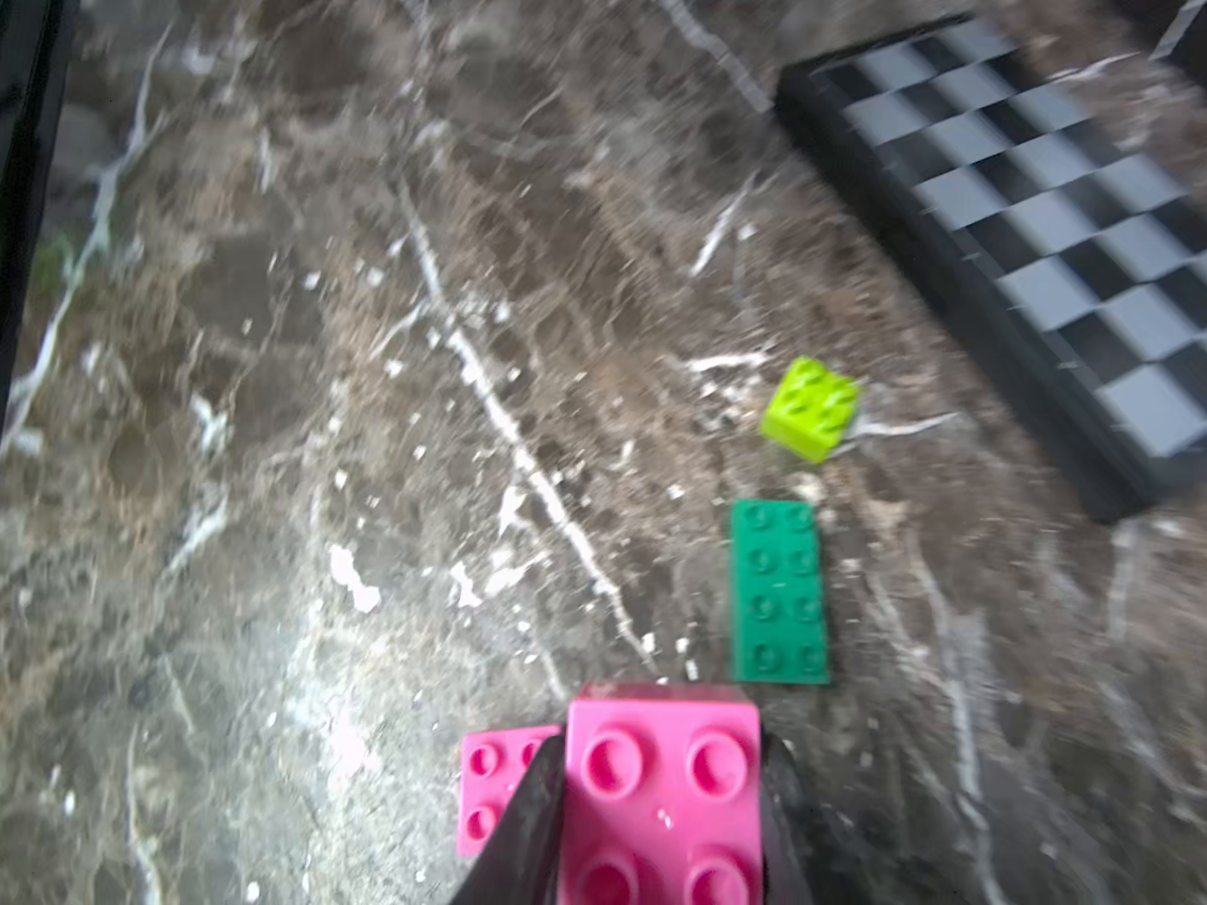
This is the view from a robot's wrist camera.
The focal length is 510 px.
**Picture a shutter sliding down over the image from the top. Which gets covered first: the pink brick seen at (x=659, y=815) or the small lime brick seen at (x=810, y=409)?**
the small lime brick

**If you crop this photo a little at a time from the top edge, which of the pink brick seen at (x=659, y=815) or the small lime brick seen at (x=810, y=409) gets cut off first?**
the small lime brick

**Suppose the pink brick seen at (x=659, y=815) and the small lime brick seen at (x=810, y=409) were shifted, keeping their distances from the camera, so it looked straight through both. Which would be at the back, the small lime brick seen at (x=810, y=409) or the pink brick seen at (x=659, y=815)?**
the small lime brick

